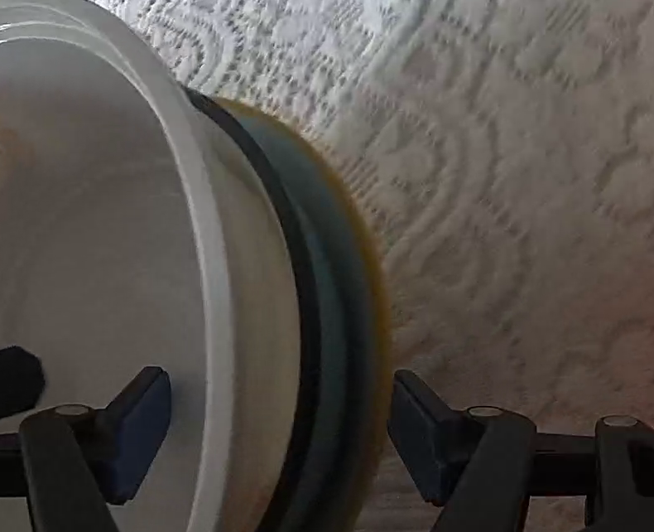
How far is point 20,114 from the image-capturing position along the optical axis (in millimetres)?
117

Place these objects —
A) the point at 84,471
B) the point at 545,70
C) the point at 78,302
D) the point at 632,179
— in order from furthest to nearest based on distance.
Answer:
the point at 545,70 → the point at 632,179 → the point at 78,302 → the point at 84,471

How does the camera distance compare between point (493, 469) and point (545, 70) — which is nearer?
point (493, 469)

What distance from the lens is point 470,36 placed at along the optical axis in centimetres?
21.0

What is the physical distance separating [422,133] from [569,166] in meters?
0.052

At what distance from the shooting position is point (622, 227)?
0.172 meters

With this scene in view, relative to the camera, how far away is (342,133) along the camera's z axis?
0.722 feet

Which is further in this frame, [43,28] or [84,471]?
[43,28]

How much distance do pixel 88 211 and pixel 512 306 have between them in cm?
12.2

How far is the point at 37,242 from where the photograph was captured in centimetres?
13.9

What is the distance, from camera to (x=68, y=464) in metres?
0.074

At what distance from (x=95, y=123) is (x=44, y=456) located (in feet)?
0.243

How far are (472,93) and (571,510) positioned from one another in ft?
0.452

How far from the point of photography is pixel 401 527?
0.565 feet

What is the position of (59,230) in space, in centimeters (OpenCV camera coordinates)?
(-6.4, -0.8, 13.8)

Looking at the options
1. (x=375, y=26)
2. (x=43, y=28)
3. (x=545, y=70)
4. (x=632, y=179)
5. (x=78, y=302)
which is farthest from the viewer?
(x=375, y=26)

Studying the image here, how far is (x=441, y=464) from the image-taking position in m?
0.098

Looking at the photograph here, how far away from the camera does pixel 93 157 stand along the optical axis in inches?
5.11

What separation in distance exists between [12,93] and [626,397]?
173 millimetres

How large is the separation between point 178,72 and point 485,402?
0.634ft

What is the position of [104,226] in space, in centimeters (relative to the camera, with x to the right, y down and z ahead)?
(-5.1, -0.9, 13.6)

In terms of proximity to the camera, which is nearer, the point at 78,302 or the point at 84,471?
the point at 84,471

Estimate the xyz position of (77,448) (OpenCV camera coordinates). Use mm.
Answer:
(-35, 26, 79)
